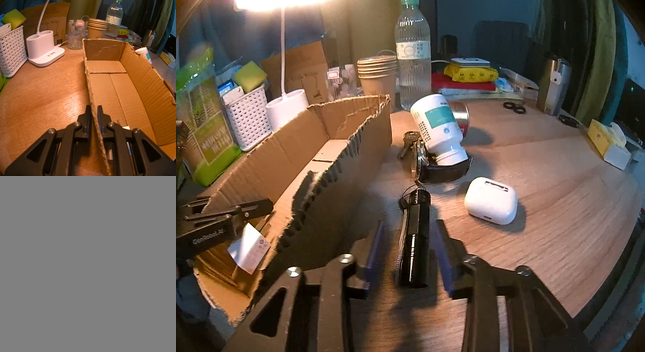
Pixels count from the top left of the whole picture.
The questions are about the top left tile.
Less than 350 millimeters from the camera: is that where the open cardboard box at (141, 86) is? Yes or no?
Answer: yes
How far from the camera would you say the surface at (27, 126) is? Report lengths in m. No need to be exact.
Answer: about 0.10 meters
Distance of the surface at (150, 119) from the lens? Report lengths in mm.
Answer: about 121 millimeters
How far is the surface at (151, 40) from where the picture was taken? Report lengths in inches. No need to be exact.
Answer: about 14 inches
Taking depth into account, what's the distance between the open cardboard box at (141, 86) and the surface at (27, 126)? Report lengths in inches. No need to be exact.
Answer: about 9 inches
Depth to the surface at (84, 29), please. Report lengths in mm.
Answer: about 215 millimeters
